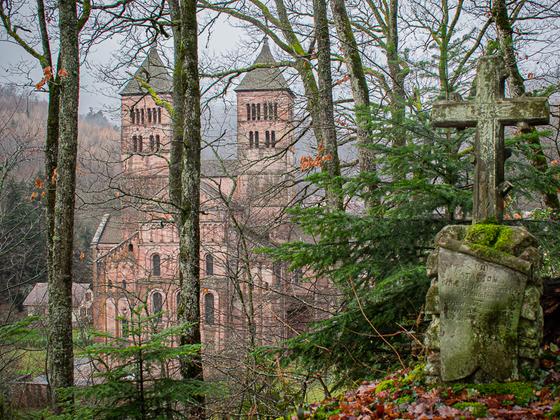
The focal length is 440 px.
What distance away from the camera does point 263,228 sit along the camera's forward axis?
1032cm

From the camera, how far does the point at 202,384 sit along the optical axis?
179 inches

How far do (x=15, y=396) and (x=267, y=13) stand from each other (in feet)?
62.3

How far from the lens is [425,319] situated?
5.08 m

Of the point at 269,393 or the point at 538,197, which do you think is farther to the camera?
the point at 538,197

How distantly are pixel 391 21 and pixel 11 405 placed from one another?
17.4 m

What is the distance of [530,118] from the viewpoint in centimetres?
415

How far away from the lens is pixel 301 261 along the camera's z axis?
211 inches

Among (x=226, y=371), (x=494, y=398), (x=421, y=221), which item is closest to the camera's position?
(x=494, y=398)

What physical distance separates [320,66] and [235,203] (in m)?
16.4

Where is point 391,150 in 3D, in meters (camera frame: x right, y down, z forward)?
(1.39, -0.74, 5.43)

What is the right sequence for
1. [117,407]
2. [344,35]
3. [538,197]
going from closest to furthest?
[117,407] → [344,35] → [538,197]

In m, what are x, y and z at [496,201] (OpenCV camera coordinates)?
(2.10, -0.08, 4.15)

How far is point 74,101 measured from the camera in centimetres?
725

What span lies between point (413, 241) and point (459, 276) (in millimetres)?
1613

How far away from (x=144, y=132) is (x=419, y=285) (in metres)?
39.9

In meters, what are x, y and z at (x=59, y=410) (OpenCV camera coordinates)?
(-3.37, 3.09, 7.02)

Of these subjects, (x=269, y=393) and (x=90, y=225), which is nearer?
(x=269, y=393)

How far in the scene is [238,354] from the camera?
8500 mm

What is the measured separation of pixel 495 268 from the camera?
3663 millimetres

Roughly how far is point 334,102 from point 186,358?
6.34 metres

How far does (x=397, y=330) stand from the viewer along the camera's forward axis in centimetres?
540

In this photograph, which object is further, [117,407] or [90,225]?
[90,225]
